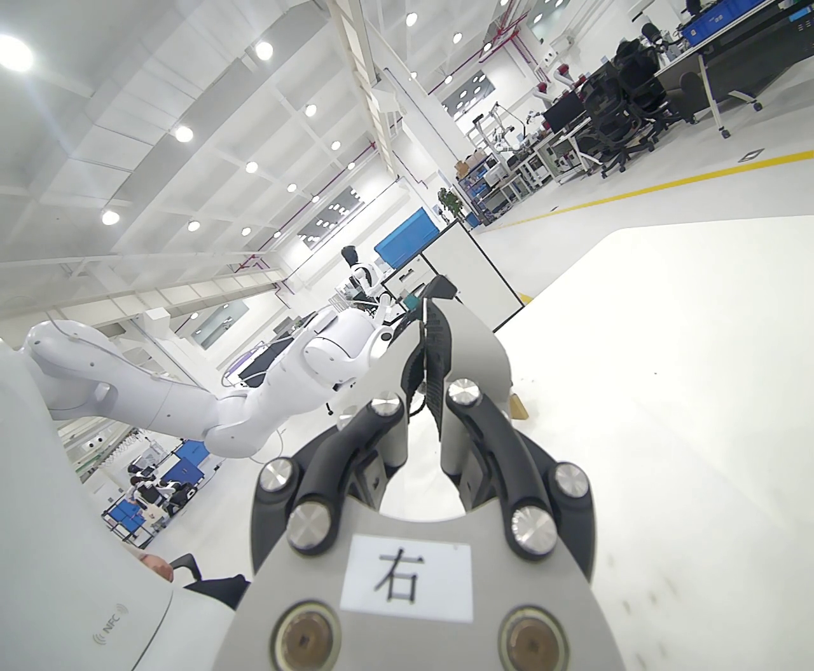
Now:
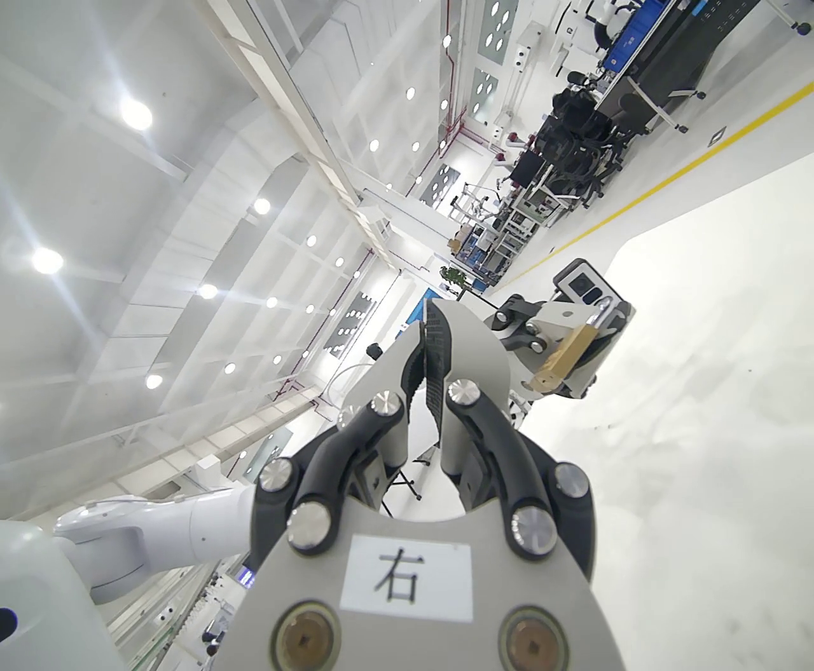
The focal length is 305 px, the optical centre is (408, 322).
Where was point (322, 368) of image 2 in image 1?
[291, 254]
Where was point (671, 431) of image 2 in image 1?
[572, 395]
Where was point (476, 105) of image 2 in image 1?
[539, 15]
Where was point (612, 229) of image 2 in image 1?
[615, 208]
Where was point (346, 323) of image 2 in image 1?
[327, 216]
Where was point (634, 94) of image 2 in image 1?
[698, 76]
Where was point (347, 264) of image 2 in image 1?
[344, 150]
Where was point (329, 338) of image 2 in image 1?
[305, 225]
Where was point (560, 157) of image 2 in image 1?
[601, 113]
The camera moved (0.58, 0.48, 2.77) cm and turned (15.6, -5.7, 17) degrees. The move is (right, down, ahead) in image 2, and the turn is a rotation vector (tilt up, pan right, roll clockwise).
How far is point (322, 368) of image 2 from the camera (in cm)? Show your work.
In image 1: (291, 254)
Lens distortion: small
Without the rotation = (291, 254) rotated by (-15.6, 5.7, -17) degrees = (323, 369)
Shift in x = 323 - 322 = 1 px, too small to triangulate
Depth ~ 652.6 cm
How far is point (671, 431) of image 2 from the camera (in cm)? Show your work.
In image 1: (572, 395)
Lens distortion: too large to triangulate
Depth ~ 26.8 cm
